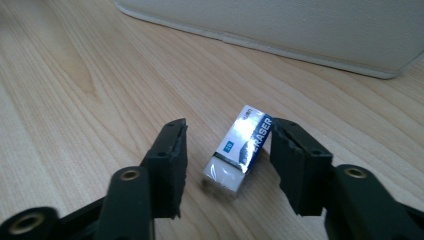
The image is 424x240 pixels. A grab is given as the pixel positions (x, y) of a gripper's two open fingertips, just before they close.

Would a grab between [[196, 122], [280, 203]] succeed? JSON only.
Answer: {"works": true}

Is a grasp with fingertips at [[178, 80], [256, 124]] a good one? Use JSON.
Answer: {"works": false, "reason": "finger_hits_object"}

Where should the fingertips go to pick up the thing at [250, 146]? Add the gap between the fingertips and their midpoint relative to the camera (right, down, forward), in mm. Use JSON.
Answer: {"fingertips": [[205, 132], [277, 172]], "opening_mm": 41, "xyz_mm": [14, 16, 108]}

